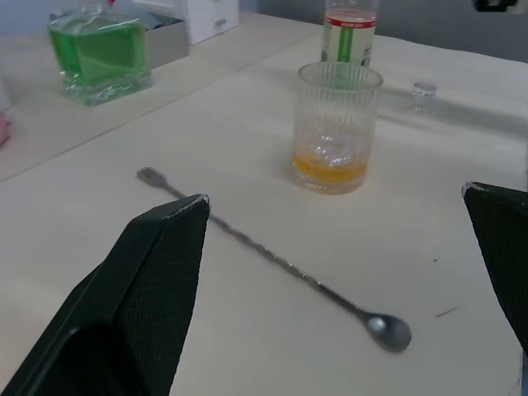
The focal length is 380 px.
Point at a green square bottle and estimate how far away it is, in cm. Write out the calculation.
Pixel: (97, 42)
Edges: (55, 53), (143, 28)
Size in pixels = √((143 − 55)² + (53 − 28)²) = 91 px
True size ≈ 9.7 cm
Distance = focal length × true size ÷ size in pixels = 380 × 9.7 ÷ 91 = 40.5 cm
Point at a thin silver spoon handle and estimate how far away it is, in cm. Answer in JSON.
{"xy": [243, 239], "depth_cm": 27.7}
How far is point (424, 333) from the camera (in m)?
0.221
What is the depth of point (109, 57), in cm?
43.3
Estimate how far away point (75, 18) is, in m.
0.418
